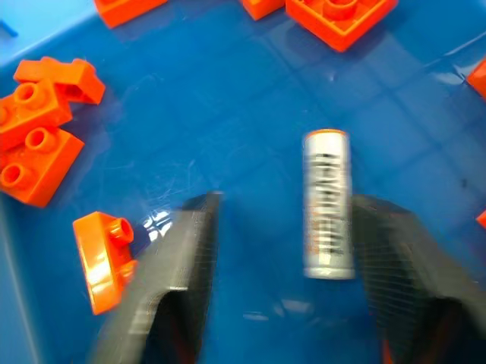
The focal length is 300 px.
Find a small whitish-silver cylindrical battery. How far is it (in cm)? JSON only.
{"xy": [328, 253], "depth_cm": 9.5}
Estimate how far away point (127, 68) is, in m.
0.138
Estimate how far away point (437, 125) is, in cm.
11.1
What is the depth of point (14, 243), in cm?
11.6
